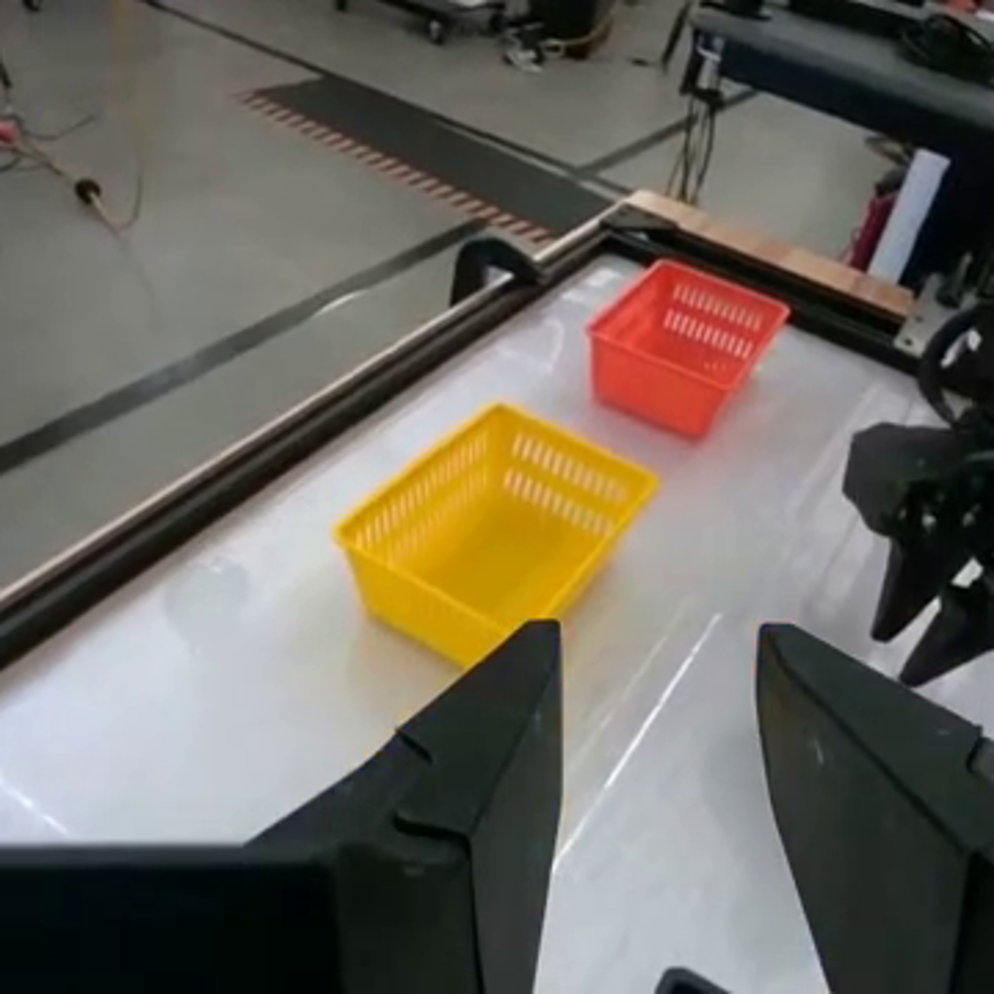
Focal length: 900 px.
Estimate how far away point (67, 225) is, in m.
2.334
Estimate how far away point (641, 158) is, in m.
3.360
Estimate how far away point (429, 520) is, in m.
0.499
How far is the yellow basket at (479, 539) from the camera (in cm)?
50.9
